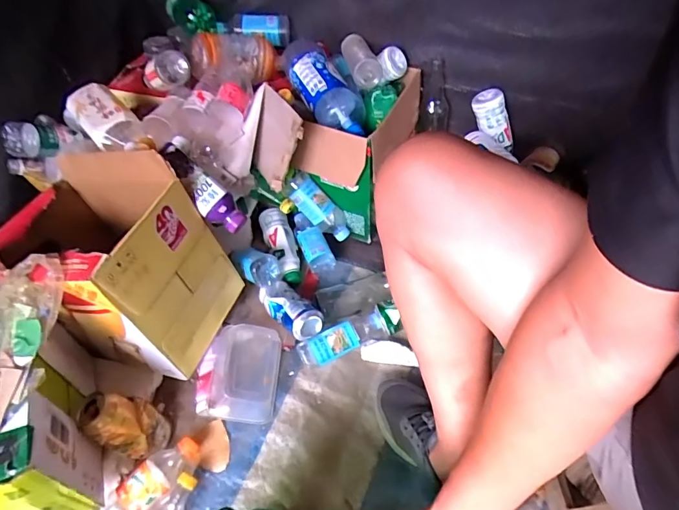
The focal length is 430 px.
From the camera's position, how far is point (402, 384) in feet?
2.368

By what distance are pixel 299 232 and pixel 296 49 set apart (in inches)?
14.43

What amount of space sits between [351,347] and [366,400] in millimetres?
96

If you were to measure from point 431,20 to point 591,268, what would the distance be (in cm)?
71.3

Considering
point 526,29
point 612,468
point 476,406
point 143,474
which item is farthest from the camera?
point 526,29

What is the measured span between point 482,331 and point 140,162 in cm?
57.8

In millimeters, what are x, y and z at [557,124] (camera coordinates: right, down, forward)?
(453, -270, 885)

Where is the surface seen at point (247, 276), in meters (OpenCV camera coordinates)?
(-0.186, 0.042, 0.861)

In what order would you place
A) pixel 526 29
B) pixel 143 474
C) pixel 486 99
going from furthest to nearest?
pixel 486 99, pixel 526 29, pixel 143 474

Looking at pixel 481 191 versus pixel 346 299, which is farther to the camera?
pixel 346 299

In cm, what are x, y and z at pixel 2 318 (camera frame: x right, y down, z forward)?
(-44.5, 8.4, 56.3)

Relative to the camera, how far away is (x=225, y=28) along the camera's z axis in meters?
0.959

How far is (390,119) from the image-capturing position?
32.98 inches

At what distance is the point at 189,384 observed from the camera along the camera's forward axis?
0.783 meters

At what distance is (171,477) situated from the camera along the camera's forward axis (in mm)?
687

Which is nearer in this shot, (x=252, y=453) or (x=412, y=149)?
(x=412, y=149)

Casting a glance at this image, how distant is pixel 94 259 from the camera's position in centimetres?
57.4

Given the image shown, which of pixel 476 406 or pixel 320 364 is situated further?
pixel 320 364

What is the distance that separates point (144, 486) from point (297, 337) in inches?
12.86

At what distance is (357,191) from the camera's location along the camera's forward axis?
0.865 metres

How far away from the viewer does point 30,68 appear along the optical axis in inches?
33.36

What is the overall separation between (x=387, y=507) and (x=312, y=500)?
0.379 ft

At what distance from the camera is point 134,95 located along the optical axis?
94.9 cm
